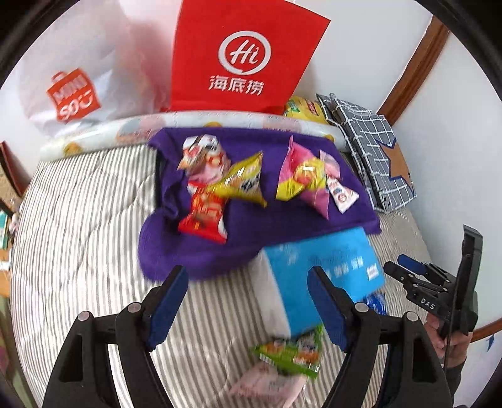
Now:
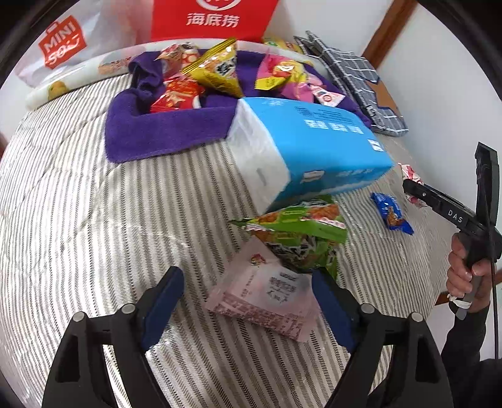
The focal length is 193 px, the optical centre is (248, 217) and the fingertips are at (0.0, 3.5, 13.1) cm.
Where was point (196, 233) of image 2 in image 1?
[223, 347]
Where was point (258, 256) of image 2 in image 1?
[264, 368]
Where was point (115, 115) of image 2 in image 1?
[148, 240]
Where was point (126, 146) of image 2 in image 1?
[160, 270]
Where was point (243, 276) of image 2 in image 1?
[254, 377]
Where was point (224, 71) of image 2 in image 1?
[248, 187]
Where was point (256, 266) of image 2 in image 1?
[262, 373]
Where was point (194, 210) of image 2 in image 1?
[221, 330]
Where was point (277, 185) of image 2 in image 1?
[282, 330]
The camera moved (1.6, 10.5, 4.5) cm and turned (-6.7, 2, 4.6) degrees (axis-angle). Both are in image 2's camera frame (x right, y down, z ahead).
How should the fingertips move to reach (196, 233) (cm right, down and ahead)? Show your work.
In image 1: (223, 347)
Lens distortion: too large to triangulate
Depth ≈ 13.6 cm
Right of the camera = (x - centre x) * depth / focal length = (196 - 248) * 13.6 / 193 = -3.7 cm
Down from the camera = (y - centre y) * depth / focal length = (233 - 217) * 13.6 / 193 = 1.1 cm
From the fingertips = (right, down, depth) - fingertips = (-3.7, 1.1, 13.6) - (0.0, 3.5, 13.1) = (-3.7, -2.4, 0.5) cm
If I closed now, would that point be between the fingertips? no
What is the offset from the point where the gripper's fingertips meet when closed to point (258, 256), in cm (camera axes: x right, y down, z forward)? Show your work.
In image 1: (264, 368)
Lens distortion: too large to triangulate
Depth ≈ 11.7 cm
Right of the camera = (x - centre x) * depth / focal length = (258 - 248) * 11.7 / 193 = 0.6 cm
Down from the camera = (y - centre y) * depth / focal length = (256 - 217) * 11.7 / 193 = 2.4 cm
From the fingertips = (right, down, depth) - fingertips = (0.6, 2.4, 11.7) - (0.0, 3.5, 13.1) = (0.6, -1.1, -1.4) cm
If I closed now, would that point be between the fingertips? maybe
